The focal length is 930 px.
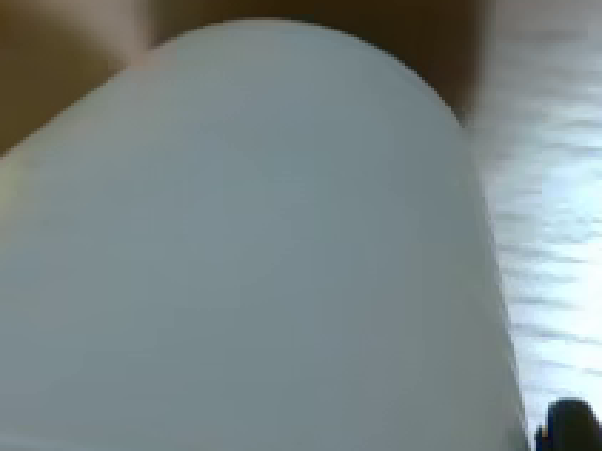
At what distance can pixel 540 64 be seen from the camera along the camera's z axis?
0.434 feet

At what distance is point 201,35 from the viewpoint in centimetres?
13.6

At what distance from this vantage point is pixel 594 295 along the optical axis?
0.16m

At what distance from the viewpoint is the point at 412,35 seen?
13.4 cm

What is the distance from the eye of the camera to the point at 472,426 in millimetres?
82

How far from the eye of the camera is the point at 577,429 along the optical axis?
8.3 centimetres

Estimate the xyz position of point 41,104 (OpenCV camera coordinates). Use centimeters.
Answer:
(-4.0, -2.0, 15.8)

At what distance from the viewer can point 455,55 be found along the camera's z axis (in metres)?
0.14

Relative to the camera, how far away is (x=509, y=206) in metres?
0.15

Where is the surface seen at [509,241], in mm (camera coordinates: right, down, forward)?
(35, 3, 153)

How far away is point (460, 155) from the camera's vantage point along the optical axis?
0.14 metres
